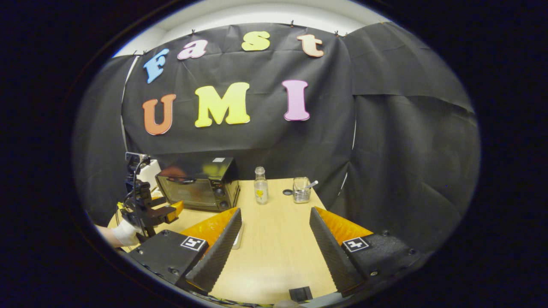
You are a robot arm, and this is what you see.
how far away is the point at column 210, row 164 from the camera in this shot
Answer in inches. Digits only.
23.6
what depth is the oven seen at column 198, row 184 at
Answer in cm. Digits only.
47.1
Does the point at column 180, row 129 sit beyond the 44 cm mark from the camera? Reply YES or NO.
YES
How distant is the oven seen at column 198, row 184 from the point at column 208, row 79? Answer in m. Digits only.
0.742
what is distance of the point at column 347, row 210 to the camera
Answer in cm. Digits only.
94.7
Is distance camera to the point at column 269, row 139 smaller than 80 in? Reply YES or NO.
YES
